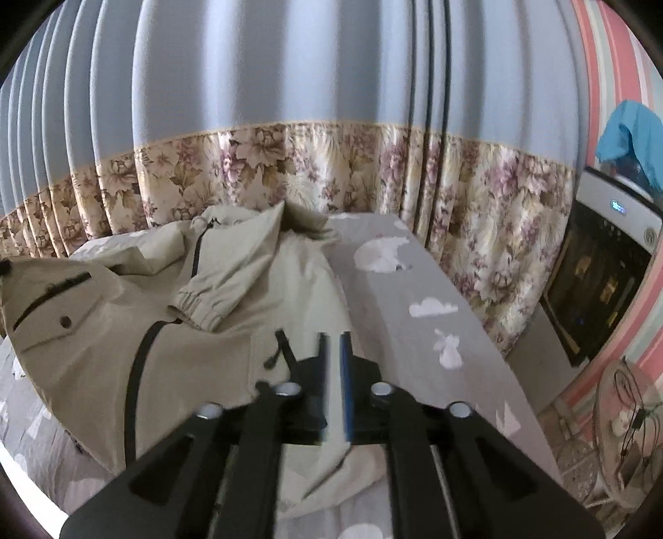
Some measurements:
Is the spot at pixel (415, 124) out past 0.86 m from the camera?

no

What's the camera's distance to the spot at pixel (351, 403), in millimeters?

76 mm

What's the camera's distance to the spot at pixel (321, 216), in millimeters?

389 mm

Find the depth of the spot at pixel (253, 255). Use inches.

13.1 in

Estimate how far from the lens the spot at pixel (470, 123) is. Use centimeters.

57.1 cm

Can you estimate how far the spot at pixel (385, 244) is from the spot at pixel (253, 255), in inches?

11.1 in

